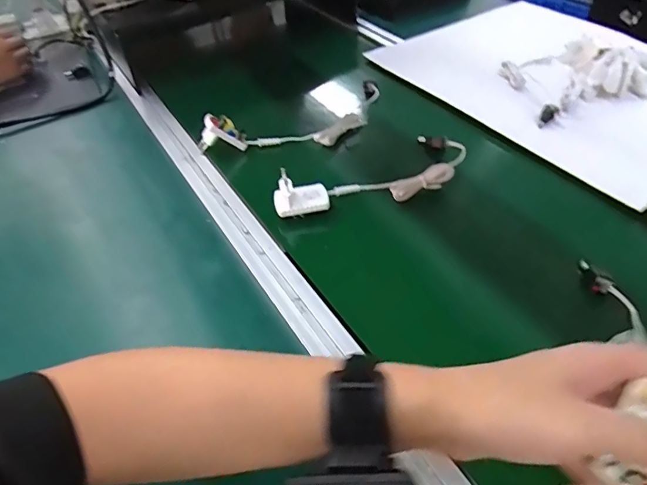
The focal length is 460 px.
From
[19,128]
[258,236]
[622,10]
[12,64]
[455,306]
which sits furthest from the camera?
[622,10]

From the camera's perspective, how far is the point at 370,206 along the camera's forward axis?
55.2 centimetres

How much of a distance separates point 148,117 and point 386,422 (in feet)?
2.22

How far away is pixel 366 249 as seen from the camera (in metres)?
0.57

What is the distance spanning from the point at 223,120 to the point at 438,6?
2.134 feet

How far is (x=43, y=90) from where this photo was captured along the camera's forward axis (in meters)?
0.77

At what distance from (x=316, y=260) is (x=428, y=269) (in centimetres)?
15.9

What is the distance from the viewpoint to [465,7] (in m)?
1.05

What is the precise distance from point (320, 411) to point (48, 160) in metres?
0.61

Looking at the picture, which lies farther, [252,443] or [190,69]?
[190,69]

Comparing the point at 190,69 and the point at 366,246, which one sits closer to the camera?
the point at 366,246

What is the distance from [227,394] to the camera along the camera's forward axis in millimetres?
267

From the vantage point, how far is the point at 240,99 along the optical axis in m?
0.90

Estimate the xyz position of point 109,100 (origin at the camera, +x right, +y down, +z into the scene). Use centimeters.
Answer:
(-35.5, -23.6, 76.4)

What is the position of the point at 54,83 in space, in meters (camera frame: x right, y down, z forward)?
(-0.454, -0.269, 0.779)

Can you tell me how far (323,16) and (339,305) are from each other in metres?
0.62

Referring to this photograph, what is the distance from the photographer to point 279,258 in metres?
0.49

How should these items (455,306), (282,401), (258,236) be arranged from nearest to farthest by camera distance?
(282,401), (258,236), (455,306)

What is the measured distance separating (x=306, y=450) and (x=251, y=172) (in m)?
0.46

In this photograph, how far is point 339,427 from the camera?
25.1 centimetres

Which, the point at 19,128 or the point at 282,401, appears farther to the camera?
the point at 19,128

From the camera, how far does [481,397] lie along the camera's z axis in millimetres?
235

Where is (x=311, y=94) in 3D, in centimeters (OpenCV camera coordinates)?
(-2.5, -30.8, 95.7)
